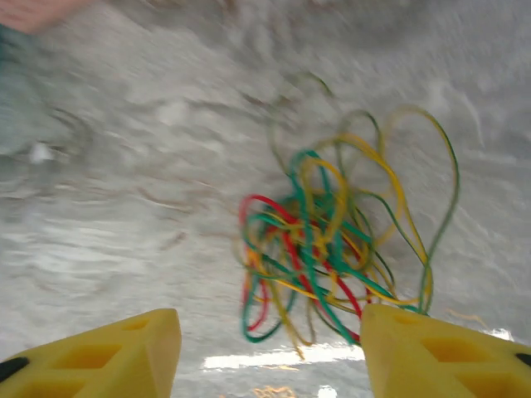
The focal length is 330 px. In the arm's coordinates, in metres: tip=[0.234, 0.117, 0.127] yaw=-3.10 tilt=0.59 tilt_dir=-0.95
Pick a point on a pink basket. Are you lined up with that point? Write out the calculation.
Pink basket: pixel (25, 16)
Where the gripper would land: (325, 270)
Gap right in the picture: about -0.222 m
Gap up in the picture: about 0.186 m
Picture right, in the arm's axes = (cos(yaw), sin(yaw)) = (cos(-3.10), sin(-3.10)) = (-0.999, -0.042)
Picture up, in the arm's axes = (-sin(yaw), cos(yaw)) = (0.042, -0.999)
Move = gap right * picture right + gap up * picture up = -0.222 * (-0.999, -0.042) + 0.186 * (0.042, -0.999) = (0.230, -0.176) m
New position = tip + move = (0.234, 0.117) + (0.230, -0.176) = (0.464, -0.059) m
Distance to move = sqrt(0.230^2 + (-0.176)^2) = 0.290 m
Lined up (within 0.02 m)? 0.290 >= 0.02, so no
